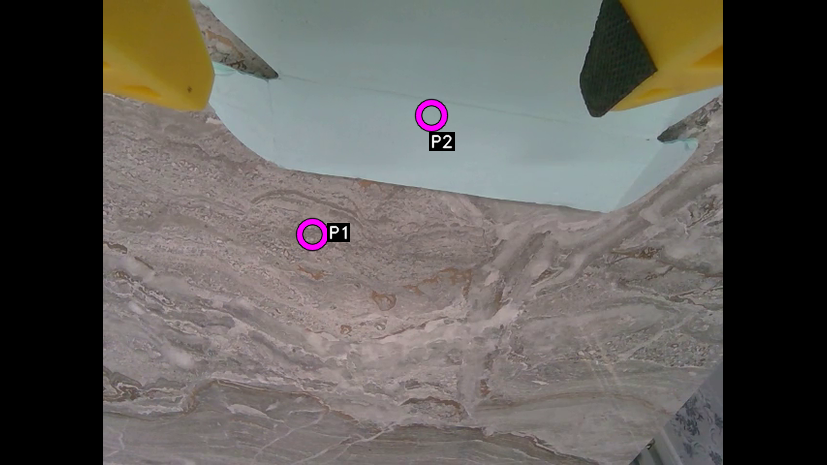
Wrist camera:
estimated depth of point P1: 19 cm
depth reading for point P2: 15 cm
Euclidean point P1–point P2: 8 cm
